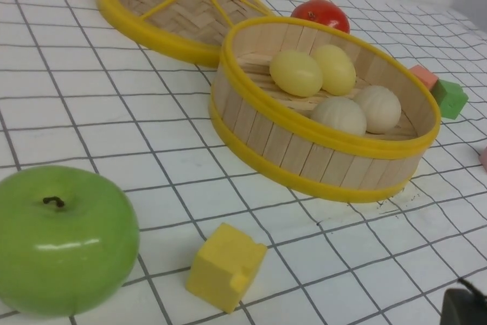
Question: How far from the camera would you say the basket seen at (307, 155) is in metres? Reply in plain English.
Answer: I'd say 0.401m.

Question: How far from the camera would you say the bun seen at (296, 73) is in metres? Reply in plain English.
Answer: I'd say 0.457m.

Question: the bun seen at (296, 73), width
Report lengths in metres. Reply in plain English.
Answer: Just about 0.052m.

